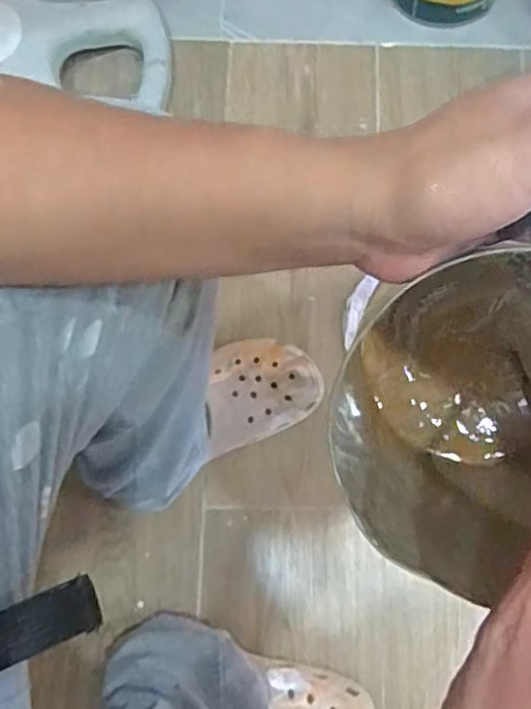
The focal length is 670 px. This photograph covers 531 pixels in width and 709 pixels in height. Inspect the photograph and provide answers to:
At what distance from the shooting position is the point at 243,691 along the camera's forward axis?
0.631m

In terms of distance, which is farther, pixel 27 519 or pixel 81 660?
pixel 81 660

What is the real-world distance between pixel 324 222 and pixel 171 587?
2.053 feet

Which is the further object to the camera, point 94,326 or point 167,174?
point 94,326

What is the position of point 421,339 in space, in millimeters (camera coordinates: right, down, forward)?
(117, -12, 489)

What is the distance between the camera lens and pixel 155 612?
77.9cm

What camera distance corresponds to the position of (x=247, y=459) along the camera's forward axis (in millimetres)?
806

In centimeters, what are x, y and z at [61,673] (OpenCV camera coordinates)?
(-20.7, 32.8, 76.2)

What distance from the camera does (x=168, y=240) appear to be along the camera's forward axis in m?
0.278

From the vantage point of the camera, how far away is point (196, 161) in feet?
0.847

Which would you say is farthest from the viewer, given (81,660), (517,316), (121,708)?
(81,660)

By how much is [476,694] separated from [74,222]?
230 millimetres

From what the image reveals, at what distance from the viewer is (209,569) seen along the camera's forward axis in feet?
2.582

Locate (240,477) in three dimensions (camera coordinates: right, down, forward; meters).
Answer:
(-0.025, 0.139, 0.804)

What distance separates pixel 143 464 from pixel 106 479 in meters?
0.049

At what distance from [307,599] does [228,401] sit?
0.241 meters

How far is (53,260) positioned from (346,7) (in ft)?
2.570

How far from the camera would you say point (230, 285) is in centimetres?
86.9

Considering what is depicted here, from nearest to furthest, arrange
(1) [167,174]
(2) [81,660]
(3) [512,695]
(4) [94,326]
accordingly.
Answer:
(3) [512,695] < (1) [167,174] < (4) [94,326] < (2) [81,660]

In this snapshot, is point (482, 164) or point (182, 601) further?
point (182, 601)

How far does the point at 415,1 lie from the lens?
0.849 meters

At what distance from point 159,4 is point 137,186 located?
0.783 meters

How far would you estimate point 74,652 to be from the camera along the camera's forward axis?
76.5cm
